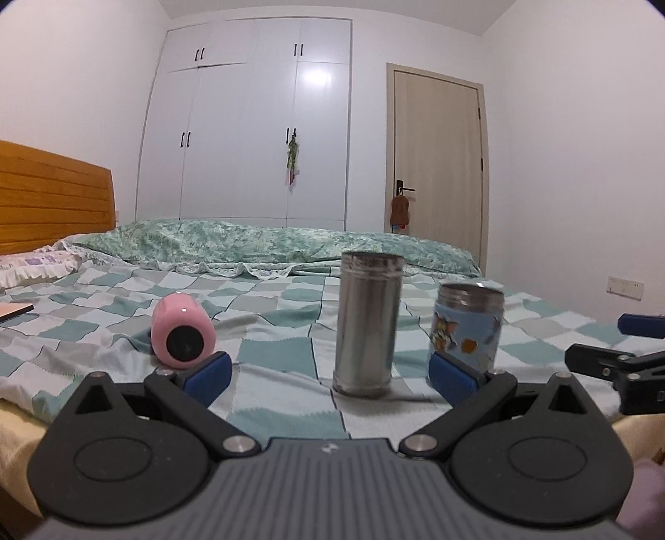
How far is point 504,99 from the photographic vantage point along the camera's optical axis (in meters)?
2.003

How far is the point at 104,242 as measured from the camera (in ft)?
3.398

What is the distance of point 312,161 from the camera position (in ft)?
7.322

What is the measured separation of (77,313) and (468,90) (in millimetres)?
3020

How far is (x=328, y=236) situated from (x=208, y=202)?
1.438 m

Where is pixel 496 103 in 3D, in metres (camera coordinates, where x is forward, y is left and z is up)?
(2.124, -1.437, 1.504)

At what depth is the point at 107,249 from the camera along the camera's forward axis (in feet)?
3.379

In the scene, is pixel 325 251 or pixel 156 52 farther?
pixel 156 52

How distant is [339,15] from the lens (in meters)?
2.045

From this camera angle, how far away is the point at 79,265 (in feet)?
2.814

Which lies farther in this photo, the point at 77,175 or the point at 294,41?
the point at 294,41

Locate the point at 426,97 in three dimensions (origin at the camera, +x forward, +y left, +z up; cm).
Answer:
(222.0, -79.2, 149.9)

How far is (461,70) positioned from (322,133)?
4.865 ft

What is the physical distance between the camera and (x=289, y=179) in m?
2.236

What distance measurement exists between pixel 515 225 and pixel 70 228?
297.0 cm

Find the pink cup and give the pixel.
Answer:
(182, 335)

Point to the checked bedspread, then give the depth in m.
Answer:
(274, 353), 0.400 m

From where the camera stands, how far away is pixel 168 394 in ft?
0.253

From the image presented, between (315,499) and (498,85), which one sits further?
(498,85)
